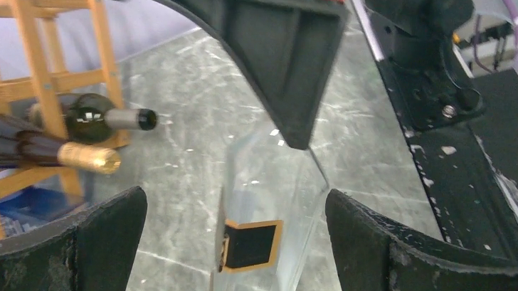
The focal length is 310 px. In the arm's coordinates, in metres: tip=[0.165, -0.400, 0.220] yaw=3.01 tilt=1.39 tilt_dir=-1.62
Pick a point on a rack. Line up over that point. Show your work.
Rack: at (25, 3)
Where the gripper would land: (319, 264)
Gap right in the picture ~ -0.271 m
Gap up in the picture ~ 0.268 m
Picture right, in the arm's axes = (cos(yaw), sin(yaw)) = (cos(3.01), sin(3.01)) = (-0.991, 0.131)
Picture up, in the arm's axes = (-sin(yaw), cos(yaw)) = (-0.131, -0.991)
Move = gap right * picture right + gap up * picture up = -0.271 * (-0.991, 0.131) + 0.268 * (-0.131, -0.991) = (0.233, -0.301) m
New position = tip + move = (0.165, -0.400) + (0.233, -0.301) = (0.398, -0.701) m
Length of the move = sqrt(0.233**2 + (-0.301)**2) = 0.381 m
Lined up already (within 0.02 m)? 0.381 >= 0.02, so no
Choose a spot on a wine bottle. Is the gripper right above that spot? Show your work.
Wine bottle: at (94, 118)
Where the gripper would land: (319, 264)
Gap right in the picture ~ -0.278 m
Gap up in the picture ~ 0.195 m
Picture right, in the arm's axes = (cos(yaw), sin(yaw)) = (cos(3.01), sin(3.01)) = (-0.991, 0.131)
Picture up, in the arm's axes = (-sin(yaw), cos(yaw)) = (-0.131, -0.991)
Move = gap right * picture right + gap up * picture up = -0.278 * (-0.991, 0.131) + 0.195 * (-0.131, -0.991) = (0.250, -0.230) m
New position = tip + move = (0.165, -0.400) + (0.250, -0.230) = (0.415, -0.630) m
Length of the move = sqrt(0.250**2 + (-0.230)**2) = 0.340 m
Lined up (within 0.02 m)? 0.340 >= 0.02, so no
